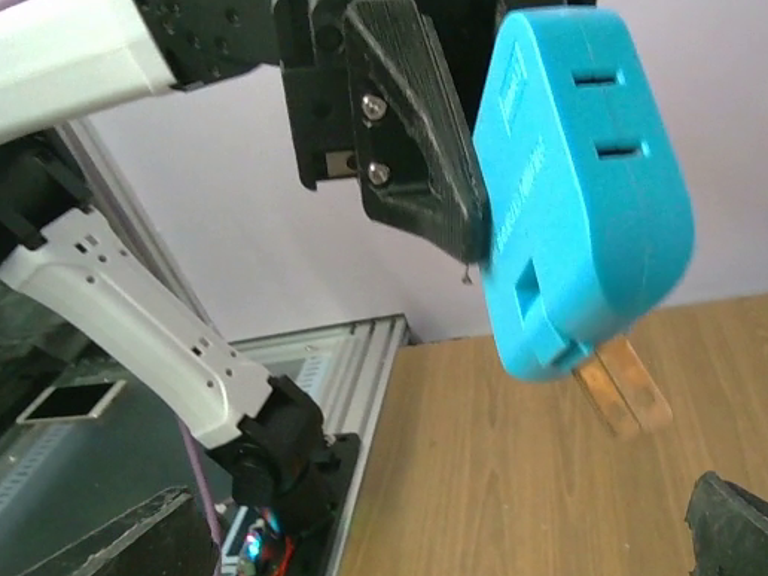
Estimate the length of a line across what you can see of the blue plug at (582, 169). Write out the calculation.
Real span ≈ 5.6 cm
Opposite edges: (573, 8), (593, 350)
Span in pixels = √((593 - 573)² + (350 - 8)²) = 343 px
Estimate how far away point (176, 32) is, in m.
0.26
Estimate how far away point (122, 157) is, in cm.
71.1
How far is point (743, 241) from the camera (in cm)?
66.5
